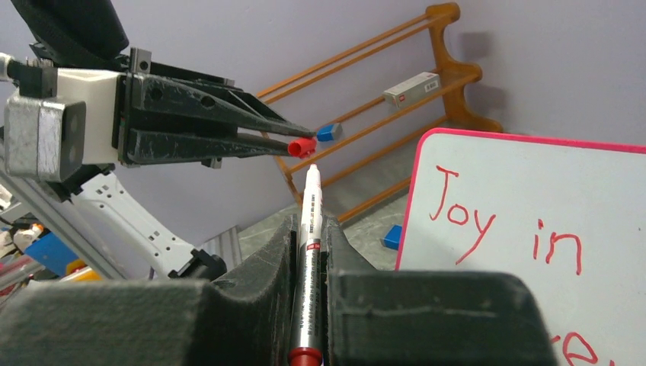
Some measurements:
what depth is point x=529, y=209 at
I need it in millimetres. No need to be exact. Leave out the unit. 291
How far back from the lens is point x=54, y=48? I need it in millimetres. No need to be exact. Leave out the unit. 242
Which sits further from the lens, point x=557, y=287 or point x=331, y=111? point x=331, y=111
